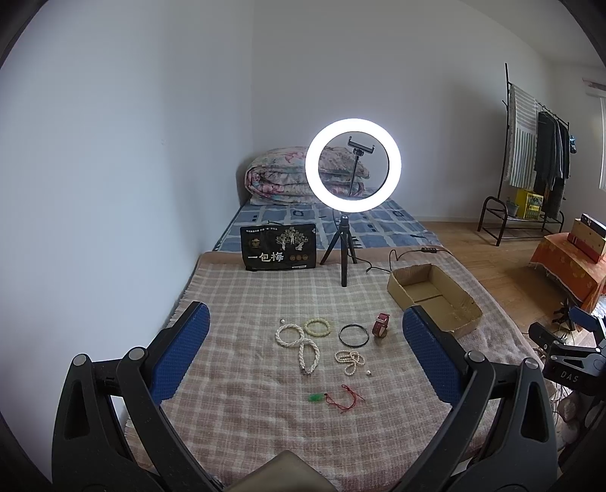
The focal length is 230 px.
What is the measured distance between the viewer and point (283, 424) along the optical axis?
0.311m

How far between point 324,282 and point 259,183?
0.844 meters

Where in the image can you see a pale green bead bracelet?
[317,326]

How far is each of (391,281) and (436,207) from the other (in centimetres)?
175.4

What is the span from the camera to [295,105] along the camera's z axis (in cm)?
157.8

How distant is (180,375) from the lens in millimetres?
76

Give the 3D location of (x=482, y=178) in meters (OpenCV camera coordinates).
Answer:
(1.819, -0.621, 1.811)

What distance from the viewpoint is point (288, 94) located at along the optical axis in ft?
5.037

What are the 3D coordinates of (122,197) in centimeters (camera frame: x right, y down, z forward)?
(-37.4, -8.5, 36.9)

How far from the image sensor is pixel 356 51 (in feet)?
4.458

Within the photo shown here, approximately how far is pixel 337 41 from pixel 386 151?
151.5cm

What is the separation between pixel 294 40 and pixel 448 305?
1.942 m

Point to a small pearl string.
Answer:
(350,358)

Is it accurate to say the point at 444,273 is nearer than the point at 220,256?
Yes

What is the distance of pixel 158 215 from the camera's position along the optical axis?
0.520m

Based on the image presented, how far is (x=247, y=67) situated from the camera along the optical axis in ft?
4.229

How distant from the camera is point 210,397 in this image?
1.137 feet

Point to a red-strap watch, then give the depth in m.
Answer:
[381,324], 0.473 m

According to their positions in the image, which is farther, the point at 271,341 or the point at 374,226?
the point at 374,226

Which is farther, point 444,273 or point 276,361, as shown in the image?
point 444,273

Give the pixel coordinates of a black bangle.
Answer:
(353, 335)

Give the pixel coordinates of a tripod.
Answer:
(352,167)

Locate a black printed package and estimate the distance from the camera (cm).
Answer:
[278, 248], 73.2 cm
